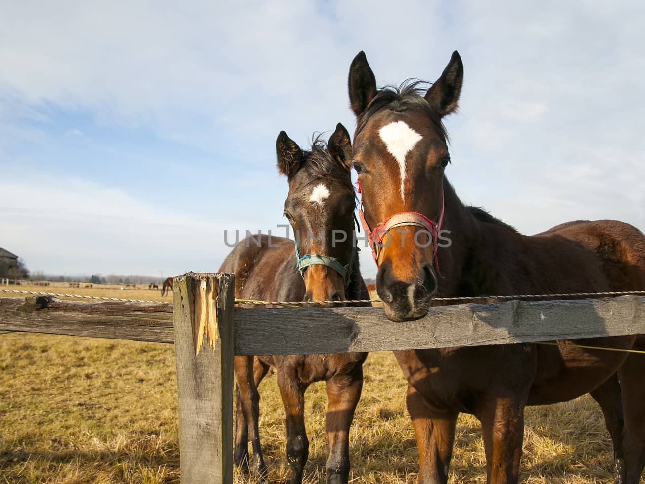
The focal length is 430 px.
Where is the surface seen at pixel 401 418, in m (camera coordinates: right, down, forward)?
(0.97, 2.17, 5.29)

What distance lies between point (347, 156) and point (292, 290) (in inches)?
51.0

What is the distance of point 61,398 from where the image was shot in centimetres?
645

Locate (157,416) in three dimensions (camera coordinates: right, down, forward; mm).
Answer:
(-2103, 2221, 5589)

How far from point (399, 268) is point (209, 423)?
3.16ft

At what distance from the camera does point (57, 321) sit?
193 centimetres

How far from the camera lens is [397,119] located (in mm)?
2333

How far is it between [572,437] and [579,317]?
354 centimetres

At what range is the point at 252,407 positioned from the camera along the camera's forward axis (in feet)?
15.1

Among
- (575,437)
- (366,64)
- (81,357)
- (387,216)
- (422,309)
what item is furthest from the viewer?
(81,357)

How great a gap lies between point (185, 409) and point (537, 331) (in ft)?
5.24

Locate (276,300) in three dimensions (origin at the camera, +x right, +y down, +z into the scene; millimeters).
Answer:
(-447, 570, 4224)

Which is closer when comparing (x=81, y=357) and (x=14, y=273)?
(x=81, y=357)

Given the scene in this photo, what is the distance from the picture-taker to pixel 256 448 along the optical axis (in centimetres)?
442

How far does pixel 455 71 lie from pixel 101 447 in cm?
460

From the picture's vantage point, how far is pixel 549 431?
16.0 feet

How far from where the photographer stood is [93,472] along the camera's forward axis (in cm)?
375

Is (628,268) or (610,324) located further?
(628,268)

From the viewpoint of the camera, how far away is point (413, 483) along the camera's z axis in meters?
3.79

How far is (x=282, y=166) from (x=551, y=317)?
265cm

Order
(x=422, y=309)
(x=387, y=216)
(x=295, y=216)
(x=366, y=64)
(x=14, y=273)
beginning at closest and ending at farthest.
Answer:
1. (x=422, y=309)
2. (x=387, y=216)
3. (x=366, y=64)
4. (x=295, y=216)
5. (x=14, y=273)

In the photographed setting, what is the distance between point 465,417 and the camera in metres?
5.50
